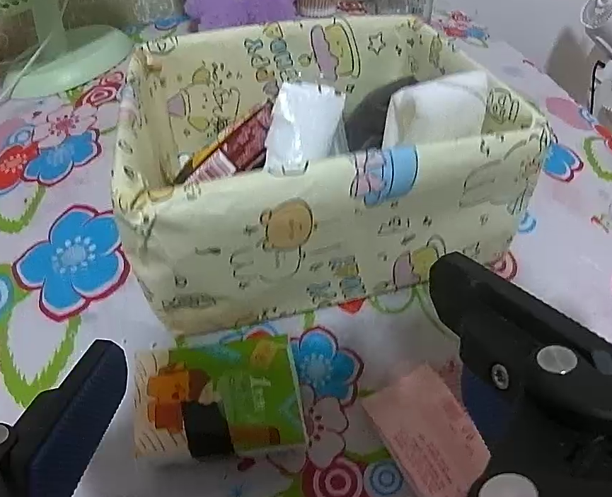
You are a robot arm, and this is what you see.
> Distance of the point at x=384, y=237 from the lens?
7.4 inches
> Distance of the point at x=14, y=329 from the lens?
8.4 inches
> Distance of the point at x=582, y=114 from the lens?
14.9 inches
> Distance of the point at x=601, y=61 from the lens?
23.2 inches
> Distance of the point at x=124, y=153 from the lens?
6.3 inches
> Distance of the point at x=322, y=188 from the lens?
6.0 inches
